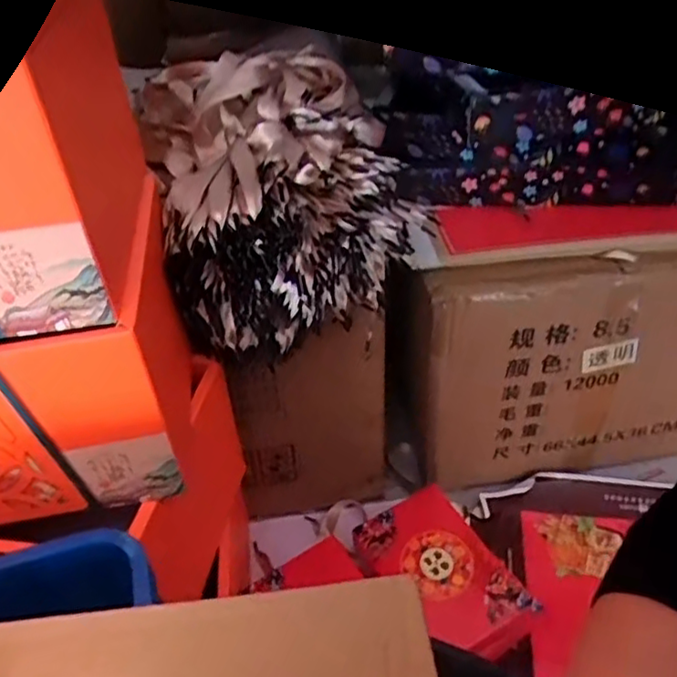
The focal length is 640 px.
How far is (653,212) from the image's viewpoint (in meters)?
0.759

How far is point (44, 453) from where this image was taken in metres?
0.484

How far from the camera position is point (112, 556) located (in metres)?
0.459

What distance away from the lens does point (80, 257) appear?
0.395 metres

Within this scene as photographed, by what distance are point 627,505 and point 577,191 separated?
450 millimetres

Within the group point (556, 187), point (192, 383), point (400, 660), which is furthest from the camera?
point (556, 187)

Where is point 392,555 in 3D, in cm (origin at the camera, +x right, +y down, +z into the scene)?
(6.8, 27.1, 80.6)

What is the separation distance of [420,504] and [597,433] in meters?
0.289

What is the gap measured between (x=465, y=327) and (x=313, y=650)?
1.696 feet

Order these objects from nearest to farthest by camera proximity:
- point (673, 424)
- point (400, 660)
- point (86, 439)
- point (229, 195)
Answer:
point (400, 660) < point (86, 439) < point (229, 195) < point (673, 424)

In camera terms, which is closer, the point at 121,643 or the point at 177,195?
the point at 121,643

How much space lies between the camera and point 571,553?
866 millimetres

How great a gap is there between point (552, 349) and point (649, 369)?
15.2 centimetres

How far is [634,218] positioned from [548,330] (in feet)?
0.536

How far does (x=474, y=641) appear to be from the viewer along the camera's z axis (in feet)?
2.393

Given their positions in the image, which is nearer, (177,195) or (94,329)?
(94,329)

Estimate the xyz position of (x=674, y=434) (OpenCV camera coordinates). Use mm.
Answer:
(488, 140, 934)

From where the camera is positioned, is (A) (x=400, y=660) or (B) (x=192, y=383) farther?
(B) (x=192, y=383)

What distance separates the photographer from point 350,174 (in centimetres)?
59.7

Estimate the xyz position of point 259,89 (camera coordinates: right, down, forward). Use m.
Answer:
(-0.081, -0.254, 0.657)

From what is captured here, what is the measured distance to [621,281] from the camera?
738 millimetres

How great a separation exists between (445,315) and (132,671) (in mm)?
535

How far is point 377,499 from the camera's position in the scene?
964 millimetres
